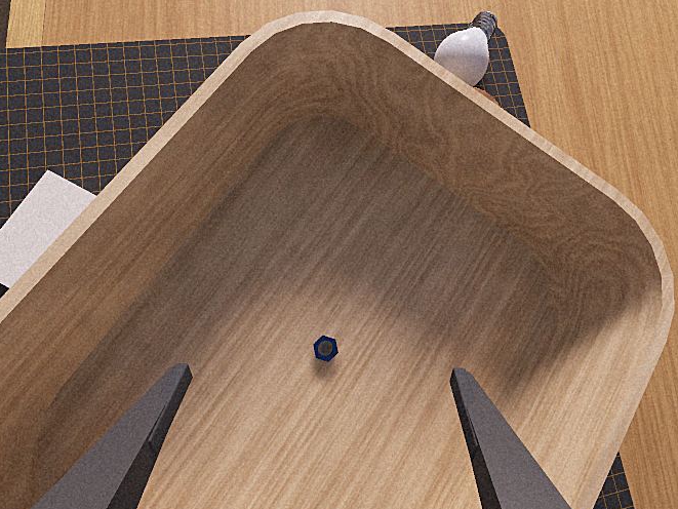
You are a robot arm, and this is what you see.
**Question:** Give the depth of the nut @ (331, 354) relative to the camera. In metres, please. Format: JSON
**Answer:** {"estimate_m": 0.193}

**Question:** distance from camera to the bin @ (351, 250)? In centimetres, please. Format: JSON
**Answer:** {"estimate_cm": 21.2}

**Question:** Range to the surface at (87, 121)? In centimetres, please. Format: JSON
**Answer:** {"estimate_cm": 21.7}

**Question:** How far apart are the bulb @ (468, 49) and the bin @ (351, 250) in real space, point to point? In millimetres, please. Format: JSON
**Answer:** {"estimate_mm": 140}

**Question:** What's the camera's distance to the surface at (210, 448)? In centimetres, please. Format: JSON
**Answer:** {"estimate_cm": 18.5}

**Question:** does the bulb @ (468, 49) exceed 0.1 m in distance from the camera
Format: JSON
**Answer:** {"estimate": true}

